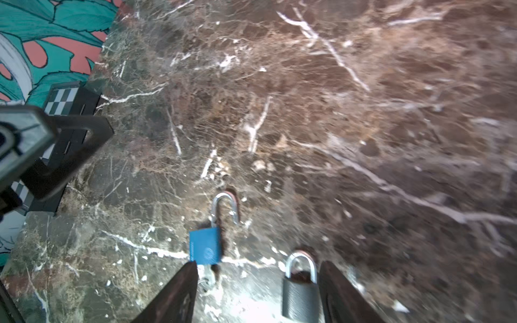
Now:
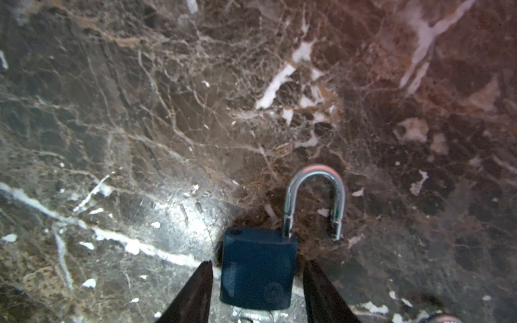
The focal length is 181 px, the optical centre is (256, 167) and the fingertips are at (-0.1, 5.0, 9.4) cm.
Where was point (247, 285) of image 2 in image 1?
[197, 252]
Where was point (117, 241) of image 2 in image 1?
[155, 252]
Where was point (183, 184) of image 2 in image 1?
[178, 217]
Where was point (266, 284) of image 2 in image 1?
[204, 249]
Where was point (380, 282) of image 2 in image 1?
[266, 244]
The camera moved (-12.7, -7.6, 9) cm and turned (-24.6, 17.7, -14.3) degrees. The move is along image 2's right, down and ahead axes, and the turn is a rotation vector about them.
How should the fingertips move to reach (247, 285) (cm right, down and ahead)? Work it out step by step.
In image 1: (197, 252)
Lens distortion: small
Without the rotation = (197, 252) rotated by (24.6, -17.7, 14.3) degrees = (123, 150)
Disparity in y = 150 - 285 = -135 px
Pixels from centre = 150 - 167 = -17 px
Depth = (focal length * move down - pixels from centre * move ahead) / disparity = (181 * (-7.6) - (-17) * 9) / (-135) = (-1375.6 - (-153)) / (-135) = -1222.6 / (-135) = 9.1 cm
Right of the camera ≈ -0.4 cm
Down from the camera ≈ 5.5 cm
Offset = (right, down, depth) - fingertips = (-0.4, 5.5, 9.1) - (-0.1, 5.0, 9.4) = (-0.3, 0.5, -0.3) cm
Between the fingers? yes
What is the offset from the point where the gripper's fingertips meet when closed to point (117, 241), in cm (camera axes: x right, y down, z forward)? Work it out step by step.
In image 1: (155, 252)
Lens distortion: small
Without the rotation = (155, 252) rotated by (24.6, -17.7, 14.3) degrees = (64, 140)
Disparity in y = 140 - 241 = -101 px
Pixels from centre = 140 - 167 = -27 px
Depth = (focal length * move down - pixels from centre * move ahead) / disparity = (181 * (-7.6) - (-27) * 9) / (-101) = (-1375.6 - (-243)) / (-101) = -1132.6 / (-101) = 11.2 cm
Right of the camera ≈ -8.6 cm
Down from the camera ≈ 4.3 cm
Offset = (right, down, depth) - fingertips = (-8.6, 4.3, 11.2) - (-0.1, 5.0, 9.4) = (-8.5, -0.7, 1.8) cm
Between the fingers? no
